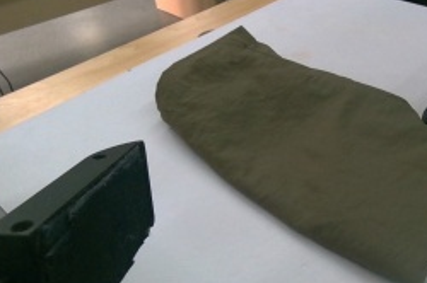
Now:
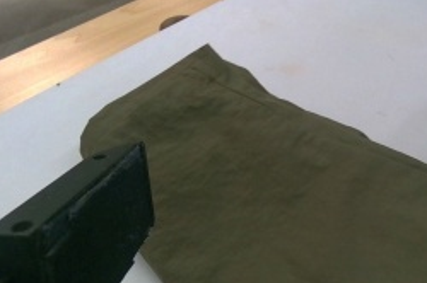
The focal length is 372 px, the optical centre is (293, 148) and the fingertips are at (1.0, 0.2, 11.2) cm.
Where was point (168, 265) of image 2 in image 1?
[220, 154]
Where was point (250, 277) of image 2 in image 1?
[277, 160]
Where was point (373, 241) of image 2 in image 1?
[360, 137]
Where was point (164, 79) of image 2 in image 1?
[213, 46]
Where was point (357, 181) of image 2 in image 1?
[350, 104]
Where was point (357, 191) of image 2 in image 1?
[349, 109]
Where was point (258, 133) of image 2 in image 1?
[279, 76]
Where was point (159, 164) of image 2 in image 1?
[211, 95]
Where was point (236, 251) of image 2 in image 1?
[267, 147]
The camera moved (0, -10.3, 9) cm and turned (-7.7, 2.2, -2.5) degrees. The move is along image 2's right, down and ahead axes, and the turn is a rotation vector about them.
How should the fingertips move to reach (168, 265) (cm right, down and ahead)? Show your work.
In image 1: (220, 154)
Lens distortion: small
Without the rotation = (220, 154) rotated by (7.7, -2.2, 2.5) degrees = (205, 100)
Disparity in y = 100 − 265 = -165 px
Pixels from centre = 100 − 148 = -48 px
Depth = (focal length × move down − pixels from centre × move ahead) ÷ disparity = (372 × (-10.3) − (-48) × 9) ÷ (-165) = (-3831.6 − (-432)) ÷ (-165) = -3399.6 ÷ (-165) = 20.6 cm
Right of the camera = (x − centre x) × depth ÷ focal length = (168 − 293) × 20.6 ÷ 372 = -6.9 cm
Down from the camera = (y − centre y) × depth ÷ focal length = (265 − 148) × 20.6 ÷ 372 = 6.5 cm
Offset = (right, down, depth) − fingertips = (-6.9, 6.5, 20.6) − (1.0, 0.2, 11.2) = (-7.9, 6.3, 9.4) cm
Between the fingers? no
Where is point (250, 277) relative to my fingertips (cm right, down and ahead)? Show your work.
In image 1: (277, 160)
Lens distortion: small
Without the rotation = (277, 160) rotated by (7.7, -2.2, 2.5) degrees = (263, 109)
Disparity in y = 109 − 277 = -168 px
Pixels from centre = 109 − 148 = -39 px
Depth = (focal length × move down − pixels from centre × move ahead) ÷ disparity = (372 × (-10.3) − (-39) × 9) ÷ (-168) = (-3831.6 − (-351)) ÷ (-168) = -3480.6 ÷ (-168) = 20.7 cm
Right of the camera = (x − centre x) × depth ÷ focal length = (250 − 293) × 20.7 ÷ 372 = -2.4 cm
Down from the camera = (y − centre y) × depth ÷ focal length = (277 − 148) × 20.7 ÷ 372 = 7.2 cm
Offset = (right, down, depth) − fingertips = (-2.4, 7.2, 20.7) − (1.0, 0.2, 11.2) = (-3.4, 7.0, 9.5) cm
Between the fingers? no
